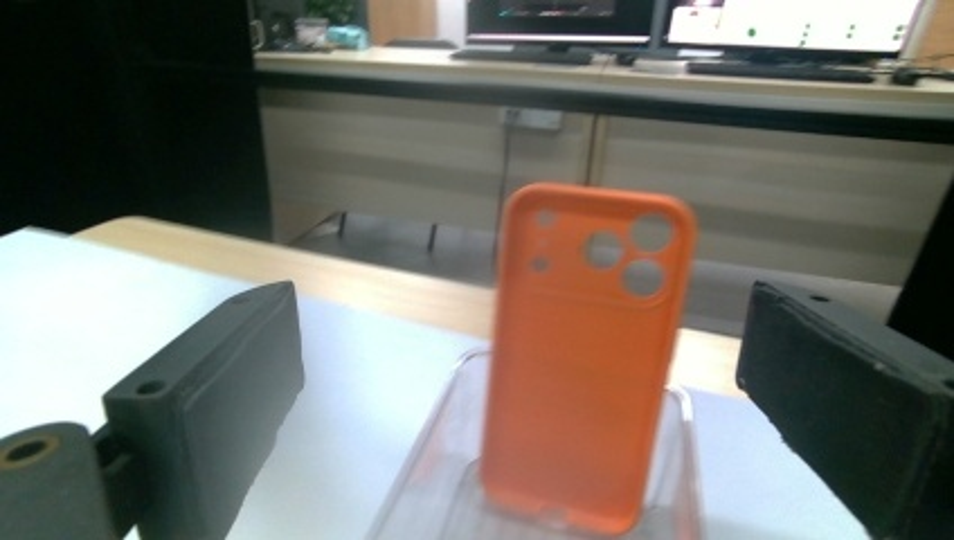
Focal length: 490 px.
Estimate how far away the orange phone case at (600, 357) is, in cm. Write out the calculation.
Physical size: about 7.5 cm
Endpoints: (493, 340), (666, 369)
Size in the image = sqrt((666 - 493)^2 + (369 - 340)^2) = 175 px
Depth = focal length * physical size / size in the image = 490 * 7.5 / 175 = 21.0 cm
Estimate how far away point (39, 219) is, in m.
1.15
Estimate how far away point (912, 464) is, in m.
0.06
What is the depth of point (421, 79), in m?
1.03
